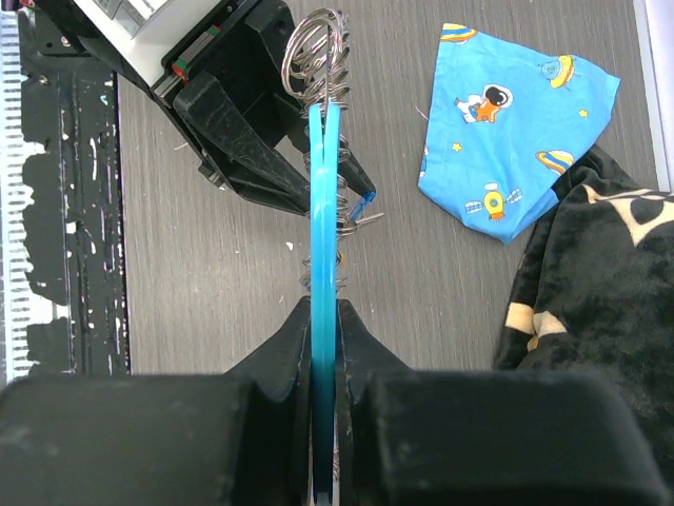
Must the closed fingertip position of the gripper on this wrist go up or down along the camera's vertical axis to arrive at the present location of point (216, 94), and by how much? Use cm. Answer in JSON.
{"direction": "up", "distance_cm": 9.6}

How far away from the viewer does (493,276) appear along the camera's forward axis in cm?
52.7

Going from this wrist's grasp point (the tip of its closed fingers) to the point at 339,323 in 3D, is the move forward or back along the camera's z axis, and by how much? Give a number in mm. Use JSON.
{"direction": "back", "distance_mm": 34}

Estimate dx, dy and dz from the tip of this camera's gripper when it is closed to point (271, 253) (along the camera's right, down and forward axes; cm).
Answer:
(-7.0, -2.3, 34.8)

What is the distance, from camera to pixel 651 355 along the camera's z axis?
1.161 feet

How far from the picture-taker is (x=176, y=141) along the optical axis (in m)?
0.495

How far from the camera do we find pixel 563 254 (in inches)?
18.87

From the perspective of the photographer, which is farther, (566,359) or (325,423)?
(566,359)

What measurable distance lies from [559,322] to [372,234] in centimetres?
22.8

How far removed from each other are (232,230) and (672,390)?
45.0 cm

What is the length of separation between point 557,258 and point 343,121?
30.7 centimetres

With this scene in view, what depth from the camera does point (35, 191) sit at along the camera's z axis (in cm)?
46.9

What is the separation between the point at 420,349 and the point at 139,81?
0.411 meters

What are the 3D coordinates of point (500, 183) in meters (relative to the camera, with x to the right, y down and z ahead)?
(0.207, -0.090, 0.503)

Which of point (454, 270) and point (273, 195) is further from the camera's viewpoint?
point (454, 270)

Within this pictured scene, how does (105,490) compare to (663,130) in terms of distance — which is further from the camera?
(663,130)

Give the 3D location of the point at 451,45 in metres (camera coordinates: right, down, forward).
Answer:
(0.158, -0.279, 0.541)

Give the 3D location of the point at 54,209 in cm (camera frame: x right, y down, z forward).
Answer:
(-31.8, -5.6, 47.1)

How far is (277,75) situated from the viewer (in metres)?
0.221

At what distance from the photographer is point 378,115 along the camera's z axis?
527 millimetres

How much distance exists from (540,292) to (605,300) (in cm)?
9.0

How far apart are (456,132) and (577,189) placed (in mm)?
165

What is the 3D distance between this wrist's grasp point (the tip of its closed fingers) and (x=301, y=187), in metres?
0.110

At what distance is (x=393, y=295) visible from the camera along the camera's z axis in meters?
0.511

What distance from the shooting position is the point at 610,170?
53.9 cm

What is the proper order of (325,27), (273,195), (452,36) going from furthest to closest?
(452,36), (273,195), (325,27)

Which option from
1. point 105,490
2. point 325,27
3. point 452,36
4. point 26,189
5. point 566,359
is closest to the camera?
point 105,490
